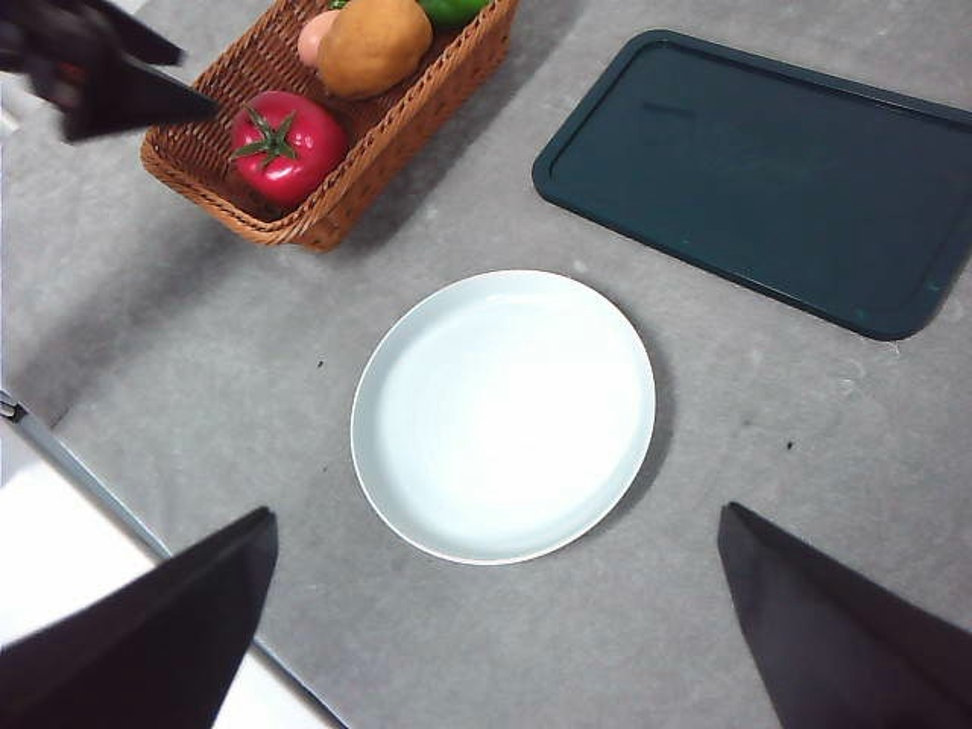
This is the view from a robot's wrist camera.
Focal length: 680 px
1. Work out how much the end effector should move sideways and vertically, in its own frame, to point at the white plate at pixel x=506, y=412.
0.5cm right, then 10.7cm down.
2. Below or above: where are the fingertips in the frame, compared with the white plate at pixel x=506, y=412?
Below.
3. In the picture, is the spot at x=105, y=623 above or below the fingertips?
Below.
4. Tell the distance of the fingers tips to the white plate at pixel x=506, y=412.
About 29.3cm.
